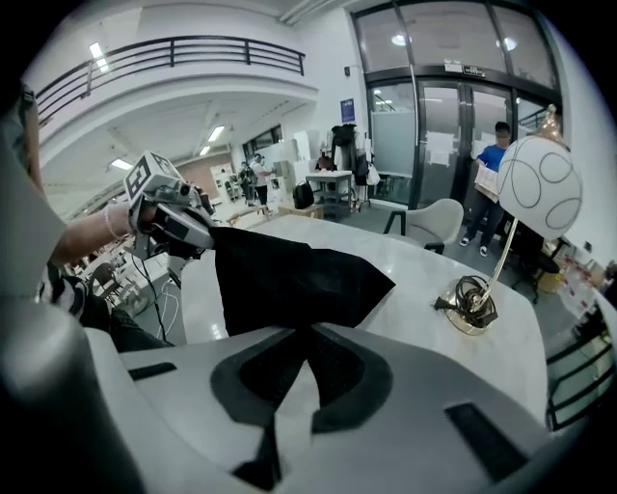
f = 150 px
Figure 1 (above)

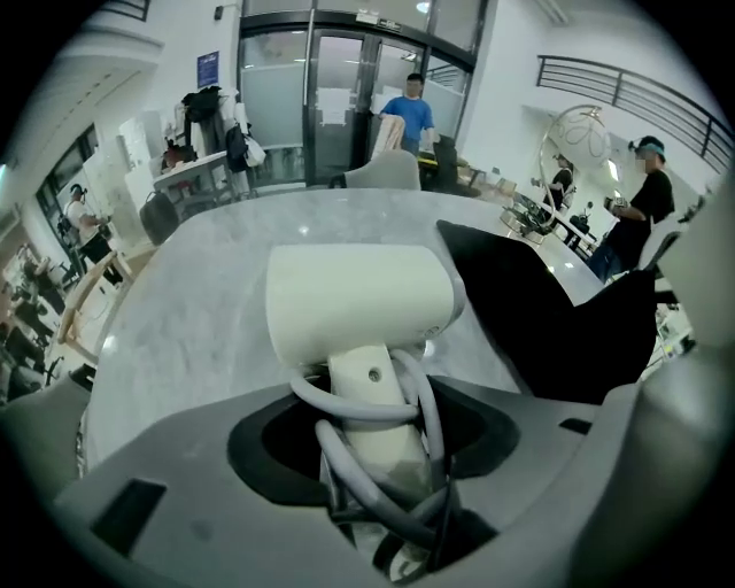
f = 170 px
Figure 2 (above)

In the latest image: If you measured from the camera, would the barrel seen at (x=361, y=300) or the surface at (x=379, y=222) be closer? The nearer one is the barrel seen at (x=361, y=300).
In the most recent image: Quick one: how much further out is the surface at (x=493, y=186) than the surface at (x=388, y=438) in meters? The surface at (x=493, y=186) sits 2.45 m further back.
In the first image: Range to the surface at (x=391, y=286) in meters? 0.32 m.
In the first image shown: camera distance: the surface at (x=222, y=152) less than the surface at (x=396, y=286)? No
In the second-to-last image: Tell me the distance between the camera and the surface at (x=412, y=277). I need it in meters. 0.34 m from the camera.
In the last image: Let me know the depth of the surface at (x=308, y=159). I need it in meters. I'd say 2.18 m.
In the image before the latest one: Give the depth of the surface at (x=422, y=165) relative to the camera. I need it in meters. The surface at (x=422, y=165) sits about 1.97 m away.
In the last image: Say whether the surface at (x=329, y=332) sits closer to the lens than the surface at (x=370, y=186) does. Yes
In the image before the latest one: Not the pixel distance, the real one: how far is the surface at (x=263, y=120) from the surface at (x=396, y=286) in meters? Around 5.04 m, point to point.
